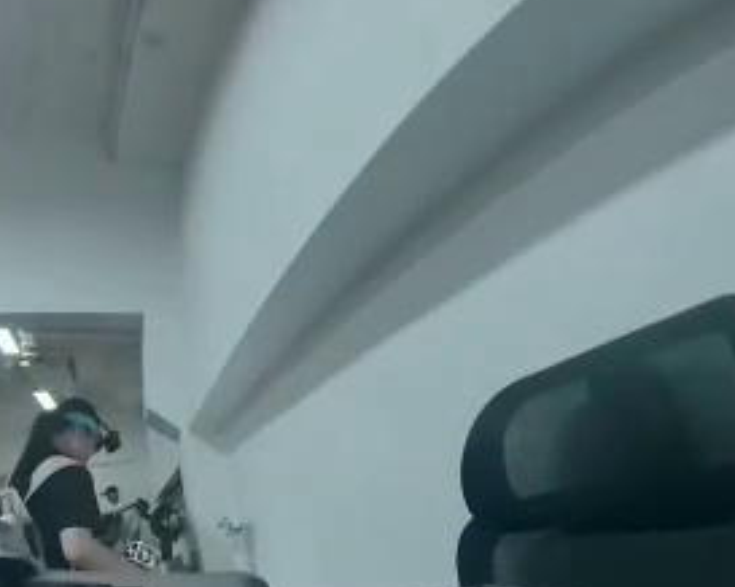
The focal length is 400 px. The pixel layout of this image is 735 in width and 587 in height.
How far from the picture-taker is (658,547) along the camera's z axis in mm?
252

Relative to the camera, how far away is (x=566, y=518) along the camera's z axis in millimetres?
329

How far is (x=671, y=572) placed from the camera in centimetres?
23.3

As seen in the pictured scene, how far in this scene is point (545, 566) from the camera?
346 mm

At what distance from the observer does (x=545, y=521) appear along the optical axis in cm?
34.6

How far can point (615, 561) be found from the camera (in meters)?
0.283

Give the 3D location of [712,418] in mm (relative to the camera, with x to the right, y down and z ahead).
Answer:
(263, 86, 230)

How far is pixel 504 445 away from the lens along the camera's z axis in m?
0.397

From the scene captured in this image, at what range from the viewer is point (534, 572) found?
0.354 metres

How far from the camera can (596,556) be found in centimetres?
30.1
